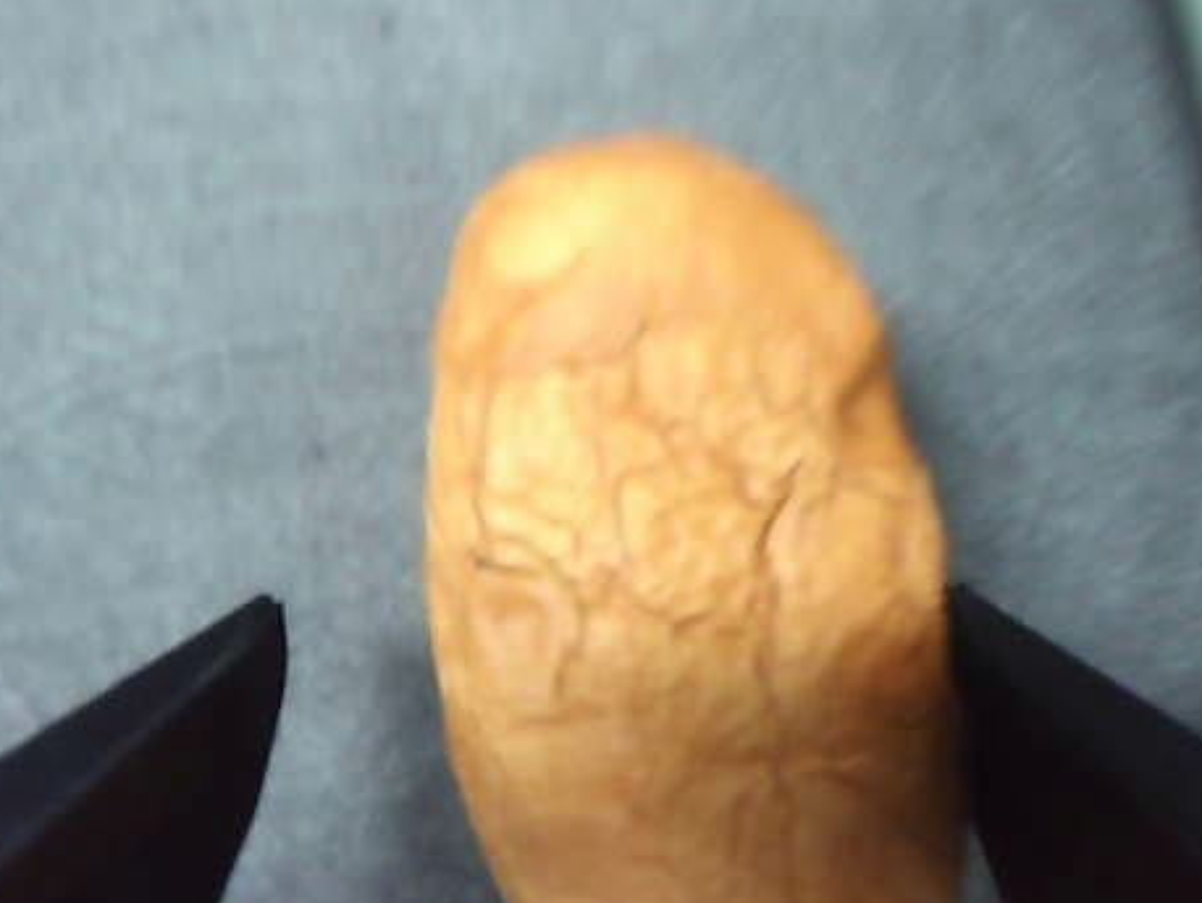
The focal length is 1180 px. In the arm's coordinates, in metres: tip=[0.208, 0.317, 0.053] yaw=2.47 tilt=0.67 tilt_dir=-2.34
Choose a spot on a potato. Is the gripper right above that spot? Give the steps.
Potato: pixel (670, 565)
Spot straight below the gripper: (621, 632)
Gap right in the image ≈ 0.003 m
Gap up in the image ≈ 0.005 m
Image right, in the arm's axes = (cos(yaw), sin(yaw)) = (cos(2.47), sin(2.47)) = (-0.783, 0.622)
Image up, in the arm's axes = (-sin(yaw), cos(yaw)) = (-0.622, -0.783)
Move = gap right × image right + gap up × image up = 0.003 × (-0.783, 0.622) + 0.005 × (-0.622, -0.783) = (-0.005, -0.002) m
Target = tip + move = (0.208, 0.317) + (-0.005, -0.002) = (0.203, 0.315) m
Distance to move = √((-0.005)² + (-0.002)²) = 0.005 m
Lined up (within 0.02 m)? 0.005 < 0.02, so yes
